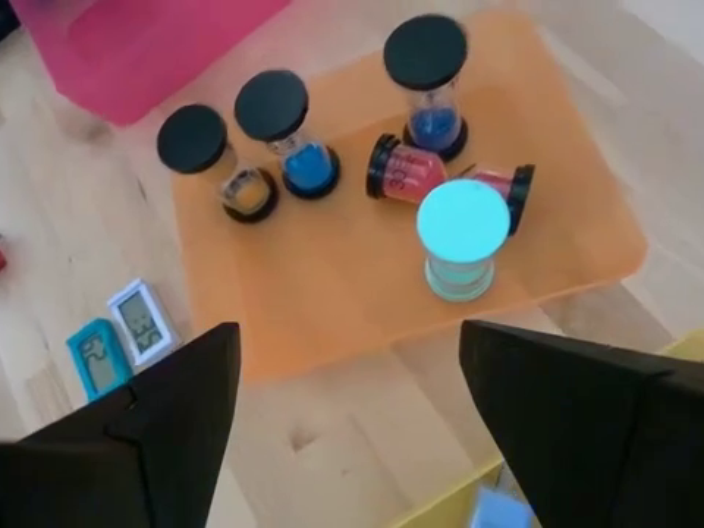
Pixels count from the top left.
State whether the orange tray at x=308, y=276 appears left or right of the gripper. From the hand's current position, the orange tray is to the left.
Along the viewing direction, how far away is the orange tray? The z-distance from the camera to the orange tray is 35.4 centimetres.
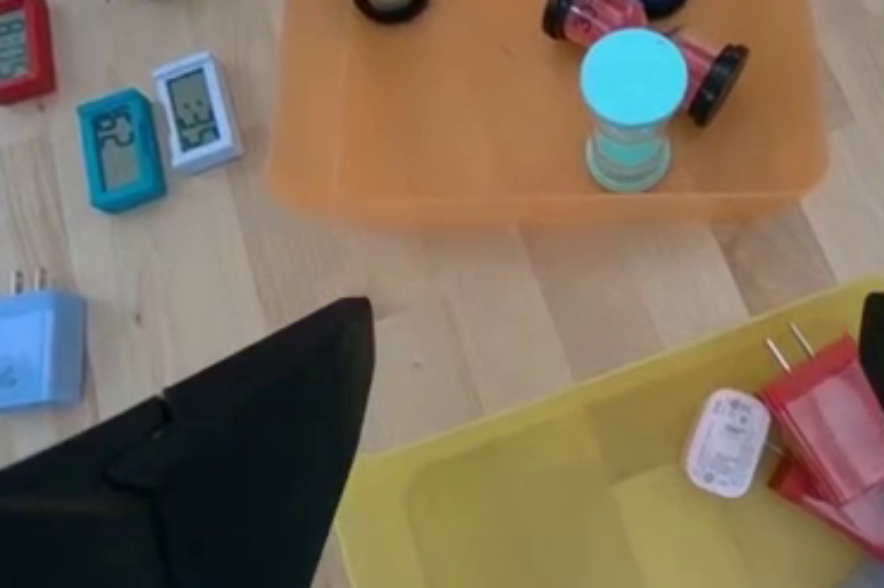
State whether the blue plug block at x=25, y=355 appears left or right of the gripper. From the hand's current position, the blue plug block at x=25, y=355 is to the left.
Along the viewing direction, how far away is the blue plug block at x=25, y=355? The z-distance from the camera to the blue plug block at x=25, y=355 is 37.9 centimetres.
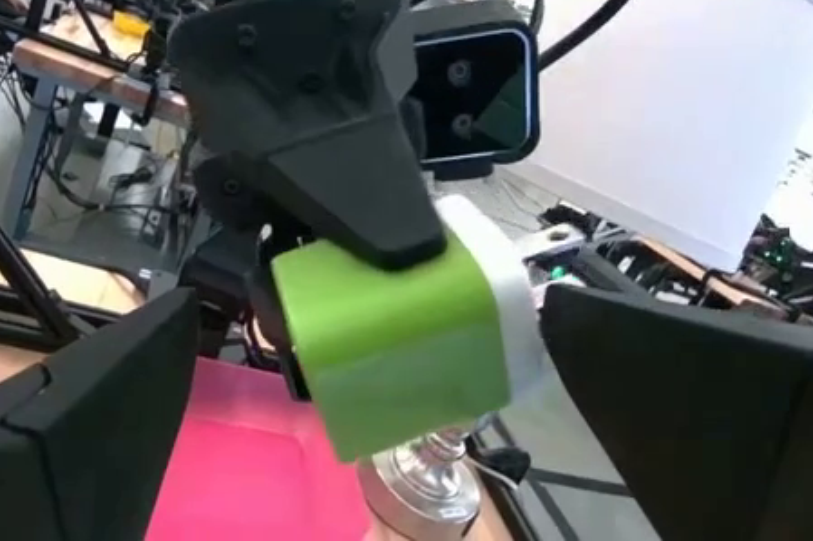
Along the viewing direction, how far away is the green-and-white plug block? The z-distance from the camera to the green-and-white plug block is 9.0 centimetres.
